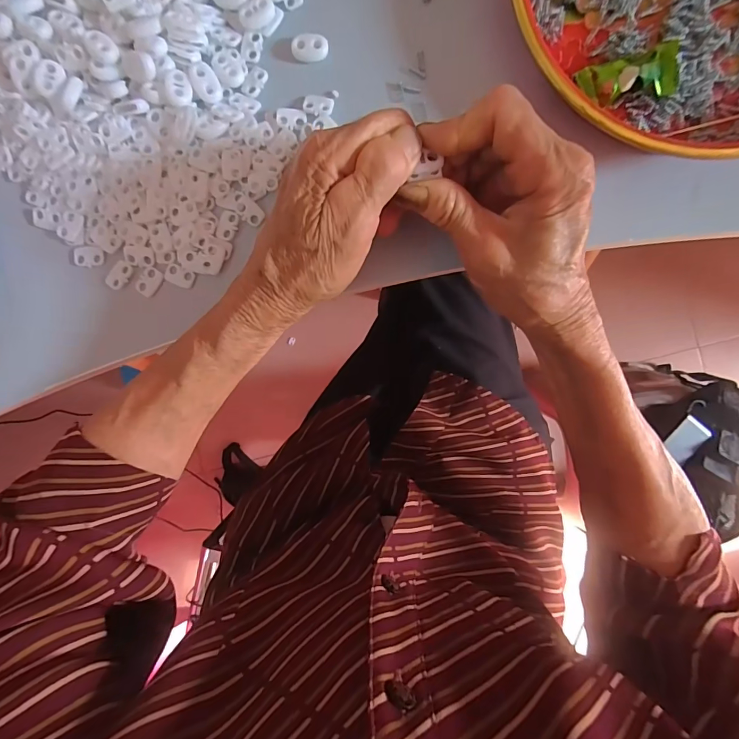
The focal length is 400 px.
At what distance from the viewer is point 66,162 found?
0.241 meters

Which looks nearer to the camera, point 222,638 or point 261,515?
point 222,638

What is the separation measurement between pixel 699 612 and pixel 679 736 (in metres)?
0.086

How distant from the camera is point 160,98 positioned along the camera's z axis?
0.235m

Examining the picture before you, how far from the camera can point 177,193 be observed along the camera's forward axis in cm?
24.7

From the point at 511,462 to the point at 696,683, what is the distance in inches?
7.09

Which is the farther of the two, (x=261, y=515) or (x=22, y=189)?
(x=261, y=515)

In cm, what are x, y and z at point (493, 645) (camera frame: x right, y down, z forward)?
(7.0, 15.6, 22.8)

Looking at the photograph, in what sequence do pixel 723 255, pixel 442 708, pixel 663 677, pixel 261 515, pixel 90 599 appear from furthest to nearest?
pixel 723 255
pixel 261 515
pixel 663 677
pixel 90 599
pixel 442 708

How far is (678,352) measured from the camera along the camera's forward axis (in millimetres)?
944

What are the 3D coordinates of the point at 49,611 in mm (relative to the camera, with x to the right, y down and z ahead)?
(-157, 119, 197)

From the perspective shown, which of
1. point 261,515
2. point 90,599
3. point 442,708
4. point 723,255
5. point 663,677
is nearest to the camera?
point 442,708

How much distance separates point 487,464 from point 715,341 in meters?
0.951

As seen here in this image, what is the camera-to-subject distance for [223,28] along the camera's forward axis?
0.245m

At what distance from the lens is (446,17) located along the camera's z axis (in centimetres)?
24.2

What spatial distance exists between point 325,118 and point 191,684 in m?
0.317

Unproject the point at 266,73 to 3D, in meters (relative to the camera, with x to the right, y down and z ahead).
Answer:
(-0.063, -0.181, 0.246)

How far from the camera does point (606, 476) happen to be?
9.98 inches

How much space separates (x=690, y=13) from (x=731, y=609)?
0.347 meters

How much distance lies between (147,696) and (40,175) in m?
0.294

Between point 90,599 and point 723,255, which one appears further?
point 723,255

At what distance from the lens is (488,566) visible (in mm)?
309

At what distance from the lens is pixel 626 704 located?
0.626 ft
